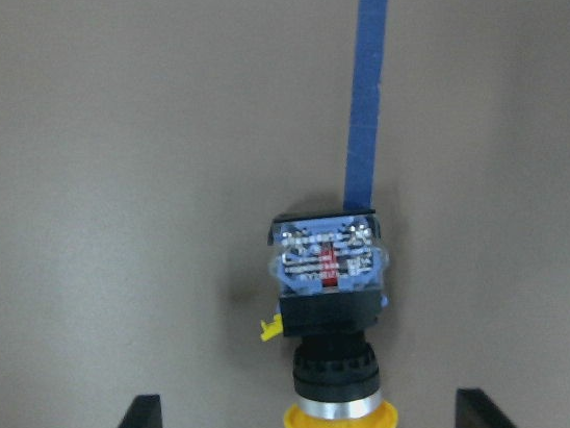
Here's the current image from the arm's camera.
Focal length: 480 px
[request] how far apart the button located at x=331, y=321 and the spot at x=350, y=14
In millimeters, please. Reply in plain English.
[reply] It's about 107 millimetres.
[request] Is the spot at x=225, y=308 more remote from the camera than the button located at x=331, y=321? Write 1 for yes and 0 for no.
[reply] 1
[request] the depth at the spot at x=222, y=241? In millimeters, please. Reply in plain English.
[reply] Roughly 183 millimetres from the viewpoint.
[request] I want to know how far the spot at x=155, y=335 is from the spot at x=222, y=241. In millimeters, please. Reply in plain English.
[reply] That's roughly 47 millimetres.
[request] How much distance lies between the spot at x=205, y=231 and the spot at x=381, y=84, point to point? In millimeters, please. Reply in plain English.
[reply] My estimate is 84 millimetres.
